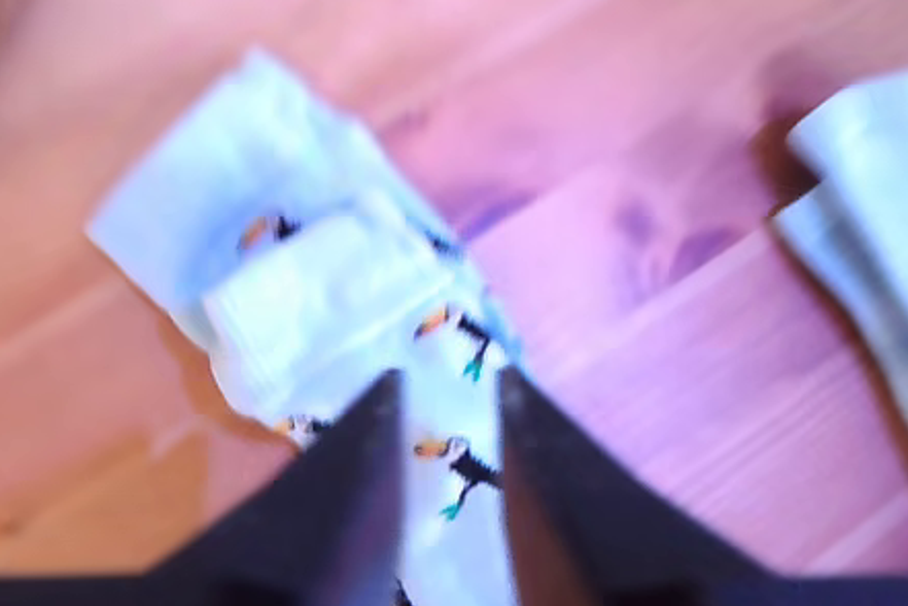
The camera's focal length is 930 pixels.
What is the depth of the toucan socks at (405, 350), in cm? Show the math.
True size ≈ 7.4 cm
Edge pixels: (289, 436), (486, 291)
Apparent size = √((486 − 289)² + (436 − 291)²) = 245 px
Depth = focal length × true size ÷ apparent size = 930 × 7.4 ÷ 245 = 28.1 cm
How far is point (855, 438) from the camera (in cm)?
30.1
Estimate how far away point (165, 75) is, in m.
0.30
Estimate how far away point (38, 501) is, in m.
0.27
